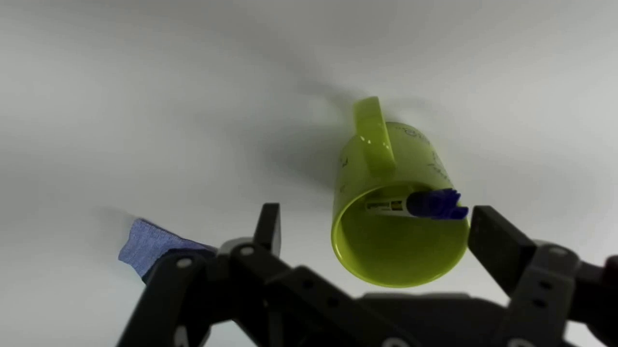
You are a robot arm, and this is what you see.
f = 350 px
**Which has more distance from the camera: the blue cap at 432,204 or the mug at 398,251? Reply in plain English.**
Looks like the mug.

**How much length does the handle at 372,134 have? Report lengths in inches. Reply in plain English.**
That's around 2.0 inches.

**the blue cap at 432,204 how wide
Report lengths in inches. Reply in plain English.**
Probably around 0.6 inches.

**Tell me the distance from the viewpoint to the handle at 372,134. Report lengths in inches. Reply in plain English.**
8.3 inches.

